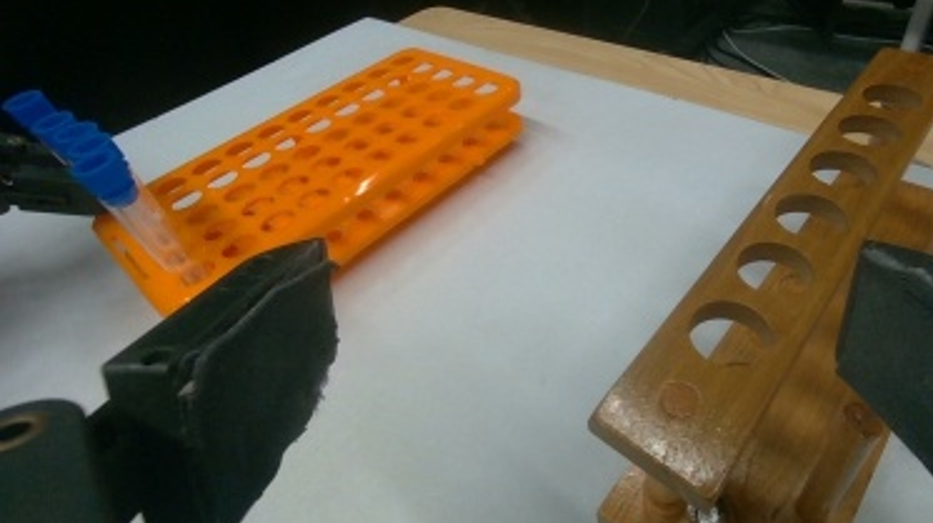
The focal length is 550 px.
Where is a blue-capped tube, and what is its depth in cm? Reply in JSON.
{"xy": [101, 171], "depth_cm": 20.7}
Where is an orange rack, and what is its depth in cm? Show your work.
Pixel: (333, 171)
Edge pixels: (137, 282), (517, 80)
Apparent size = sqrt((517 - 137)^2 + (282 - 80)^2) = 430 px
Real size: about 24.1 cm
Distance = focal length * real size / apparent size = 550 * 24.1 / 430 = 30.8 cm
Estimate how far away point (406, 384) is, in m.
0.256
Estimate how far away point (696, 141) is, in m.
0.368
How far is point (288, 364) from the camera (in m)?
0.074
